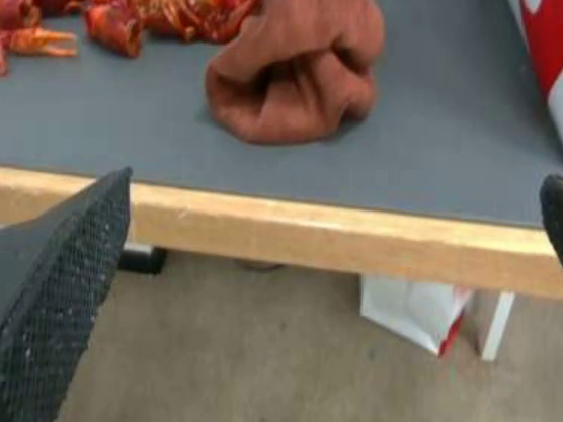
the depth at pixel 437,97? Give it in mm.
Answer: 299 millimeters
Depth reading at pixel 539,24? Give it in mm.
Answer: 302 millimeters
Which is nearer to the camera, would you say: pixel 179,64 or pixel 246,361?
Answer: pixel 179,64
